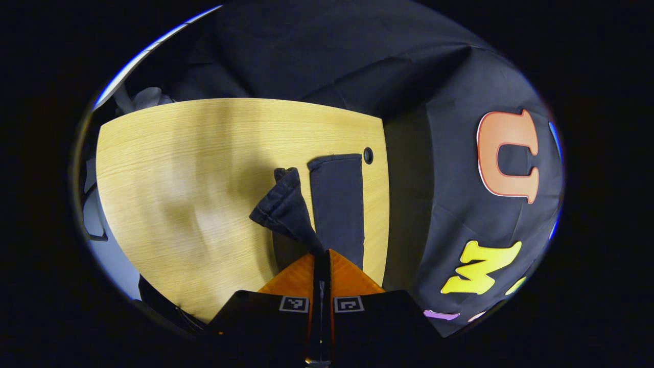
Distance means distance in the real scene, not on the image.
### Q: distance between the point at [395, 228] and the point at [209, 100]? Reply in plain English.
Roughly 69.9 cm.

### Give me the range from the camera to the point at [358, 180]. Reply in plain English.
It's about 42.7 cm away.

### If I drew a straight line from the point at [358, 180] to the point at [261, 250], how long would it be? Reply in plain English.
~30.4 cm

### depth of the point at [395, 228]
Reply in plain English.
I'd estimate 58.3 cm.

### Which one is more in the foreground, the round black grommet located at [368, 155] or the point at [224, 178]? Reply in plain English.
Closer: the point at [224, 178]

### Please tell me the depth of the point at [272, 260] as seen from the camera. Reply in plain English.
26.5 cm from the camera.

